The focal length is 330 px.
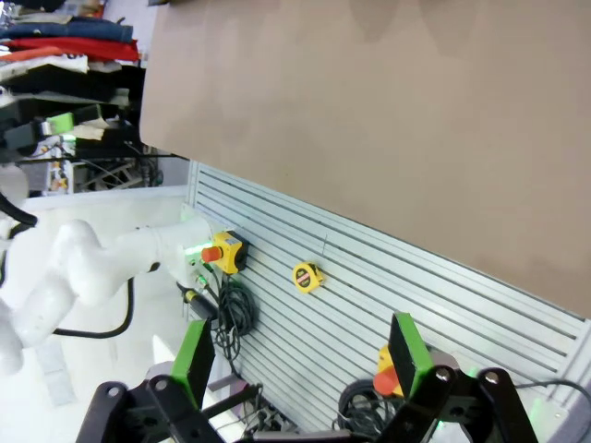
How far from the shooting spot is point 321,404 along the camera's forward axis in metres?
0.707

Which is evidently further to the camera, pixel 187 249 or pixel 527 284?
pixel 187 249

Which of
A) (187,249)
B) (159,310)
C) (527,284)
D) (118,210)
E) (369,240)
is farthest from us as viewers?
(159,310)

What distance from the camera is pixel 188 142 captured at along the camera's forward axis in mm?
676

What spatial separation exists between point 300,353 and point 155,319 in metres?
1.495

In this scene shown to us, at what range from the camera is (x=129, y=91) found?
1553 millimetres

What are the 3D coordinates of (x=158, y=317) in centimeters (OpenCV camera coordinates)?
(-84.5, 55.9, 191.8)

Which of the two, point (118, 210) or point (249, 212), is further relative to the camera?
point (118, 210)

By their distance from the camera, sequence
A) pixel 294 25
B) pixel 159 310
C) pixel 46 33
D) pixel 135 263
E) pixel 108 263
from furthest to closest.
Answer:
pixel 159 310, pixel 46 33, pixel 135 263, pixel 108 263, pixel 294 25

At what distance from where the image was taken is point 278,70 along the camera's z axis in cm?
47.6

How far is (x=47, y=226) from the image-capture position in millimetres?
1429

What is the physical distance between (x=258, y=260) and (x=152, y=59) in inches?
24.01

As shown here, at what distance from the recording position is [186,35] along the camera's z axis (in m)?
0.645

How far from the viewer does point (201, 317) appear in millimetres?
939

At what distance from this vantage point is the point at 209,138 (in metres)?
0.621

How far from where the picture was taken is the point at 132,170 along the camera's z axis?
3141 millimetres

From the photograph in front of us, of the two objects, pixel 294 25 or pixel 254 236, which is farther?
pixel 254 236

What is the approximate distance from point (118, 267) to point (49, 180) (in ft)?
10.864

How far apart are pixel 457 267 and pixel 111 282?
0.696 m

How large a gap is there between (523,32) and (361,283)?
47.5 centimetres

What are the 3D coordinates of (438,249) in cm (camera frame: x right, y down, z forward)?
(16.0, 2.4, 35.2)

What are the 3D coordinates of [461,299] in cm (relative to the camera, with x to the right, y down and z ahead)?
(25.5, 11.0, 46.4)

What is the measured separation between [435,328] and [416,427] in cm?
48.2
